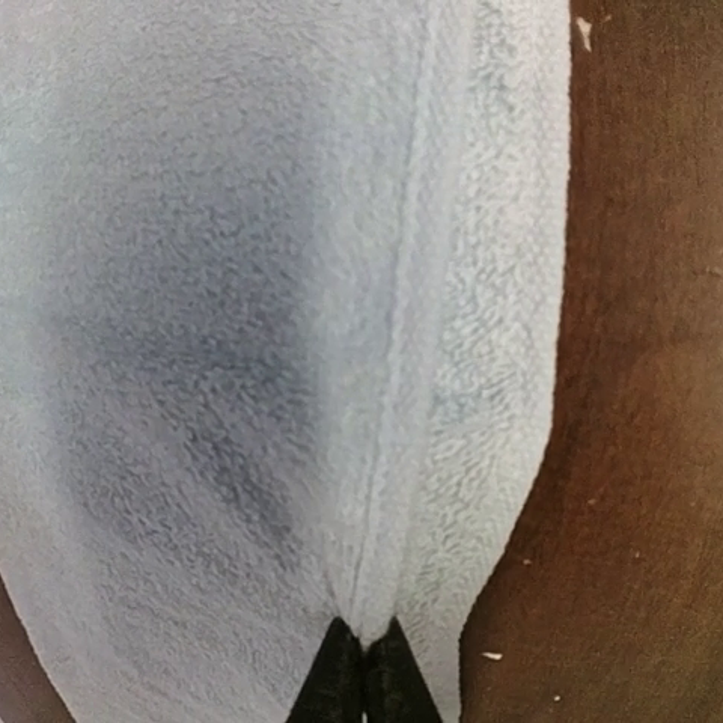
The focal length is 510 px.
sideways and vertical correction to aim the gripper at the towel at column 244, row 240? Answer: Left 20 mm and up 74 mm
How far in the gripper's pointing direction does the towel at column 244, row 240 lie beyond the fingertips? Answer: 18 mm
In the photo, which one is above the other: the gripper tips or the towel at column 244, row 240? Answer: The towel at column 244, row 240
